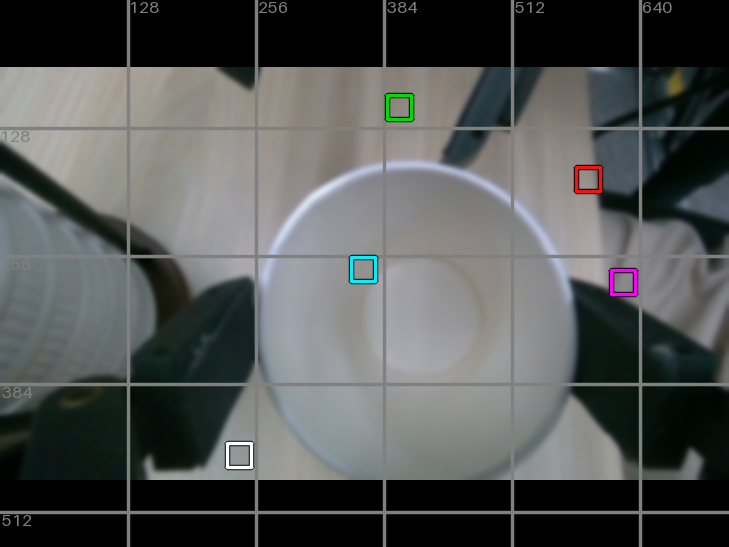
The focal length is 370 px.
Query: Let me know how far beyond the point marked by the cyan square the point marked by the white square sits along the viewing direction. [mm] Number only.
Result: 58
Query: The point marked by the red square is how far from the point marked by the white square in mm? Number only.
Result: 240
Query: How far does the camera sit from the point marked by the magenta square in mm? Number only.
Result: 288
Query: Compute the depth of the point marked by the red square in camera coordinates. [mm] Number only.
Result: 222
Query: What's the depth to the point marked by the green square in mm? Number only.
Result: 224
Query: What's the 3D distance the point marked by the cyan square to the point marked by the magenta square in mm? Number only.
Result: 273
